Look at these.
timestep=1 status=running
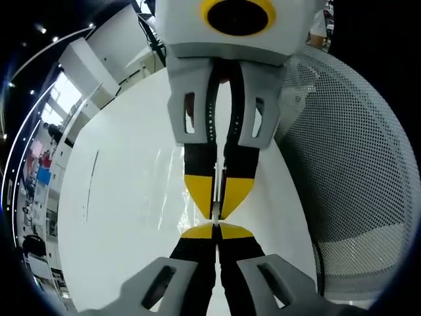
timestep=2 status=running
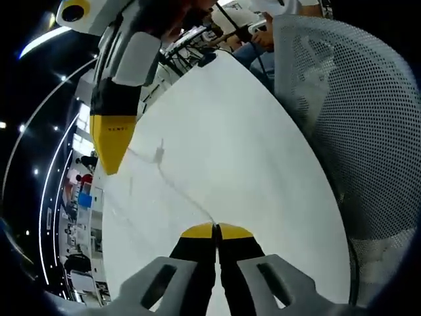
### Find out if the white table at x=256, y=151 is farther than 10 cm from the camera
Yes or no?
yes

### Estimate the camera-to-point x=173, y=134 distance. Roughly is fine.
about 43 cm

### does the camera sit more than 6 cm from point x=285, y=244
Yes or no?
yes

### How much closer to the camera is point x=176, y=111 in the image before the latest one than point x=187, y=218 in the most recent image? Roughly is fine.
17 cm

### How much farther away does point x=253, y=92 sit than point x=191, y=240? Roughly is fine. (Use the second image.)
about 21 cm

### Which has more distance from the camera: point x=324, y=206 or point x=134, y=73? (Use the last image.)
point x=324, y=206

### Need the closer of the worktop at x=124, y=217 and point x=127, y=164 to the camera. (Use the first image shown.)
the worktop at x=124, y=217

